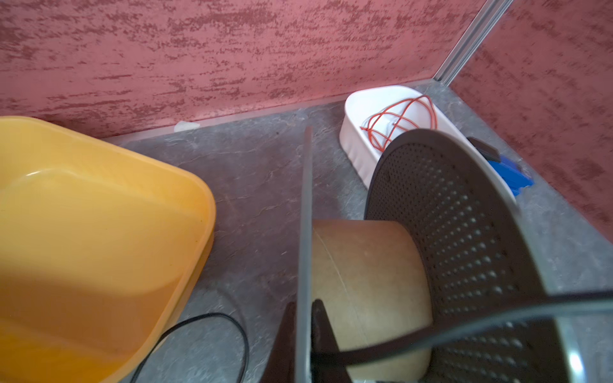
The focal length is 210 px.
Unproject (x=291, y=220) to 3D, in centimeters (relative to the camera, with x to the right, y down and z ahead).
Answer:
(-1.6, 3.6, 27.8)

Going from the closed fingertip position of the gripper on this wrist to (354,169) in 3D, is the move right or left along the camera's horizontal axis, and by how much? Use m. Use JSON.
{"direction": "right", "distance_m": 0.081}

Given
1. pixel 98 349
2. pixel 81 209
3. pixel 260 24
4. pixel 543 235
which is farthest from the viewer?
pixel 543 235

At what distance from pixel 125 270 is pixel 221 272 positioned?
90 mm

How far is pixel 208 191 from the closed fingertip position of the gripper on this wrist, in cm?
15.0

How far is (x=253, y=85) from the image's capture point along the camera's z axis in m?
0.346

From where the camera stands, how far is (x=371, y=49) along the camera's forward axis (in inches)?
15.67

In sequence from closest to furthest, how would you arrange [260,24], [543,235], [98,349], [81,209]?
[98,349], [81,209], [260,24], [543,235]

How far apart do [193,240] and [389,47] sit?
0.459 metres

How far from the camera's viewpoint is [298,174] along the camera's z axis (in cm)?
31.6

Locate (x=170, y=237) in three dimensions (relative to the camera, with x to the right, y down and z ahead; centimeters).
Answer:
(-14.7, 4.8, 23.7)

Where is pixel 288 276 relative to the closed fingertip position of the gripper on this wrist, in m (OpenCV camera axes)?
(-0.017, 0.040, 0.150)

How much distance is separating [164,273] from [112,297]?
4.4 cm

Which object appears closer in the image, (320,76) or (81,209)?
(81,209)

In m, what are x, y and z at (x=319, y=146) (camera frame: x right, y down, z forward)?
(0.025, -0.066, 0.350)

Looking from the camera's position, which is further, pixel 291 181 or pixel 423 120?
pixel 423 120

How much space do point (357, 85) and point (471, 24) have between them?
0.293 m

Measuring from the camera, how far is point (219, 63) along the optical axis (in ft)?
0.969

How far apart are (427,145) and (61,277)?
12.59 inches

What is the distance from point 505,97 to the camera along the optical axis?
488mm

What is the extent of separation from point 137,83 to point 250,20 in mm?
160

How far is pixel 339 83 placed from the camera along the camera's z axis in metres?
0.431

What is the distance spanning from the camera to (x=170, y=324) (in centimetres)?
17.4

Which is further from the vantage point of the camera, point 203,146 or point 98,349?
point 203,146

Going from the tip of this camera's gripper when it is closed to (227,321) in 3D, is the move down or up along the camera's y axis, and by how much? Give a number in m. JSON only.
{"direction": "down", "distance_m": 0.070}

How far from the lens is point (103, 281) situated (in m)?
0.206

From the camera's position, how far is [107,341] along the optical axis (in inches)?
7.26
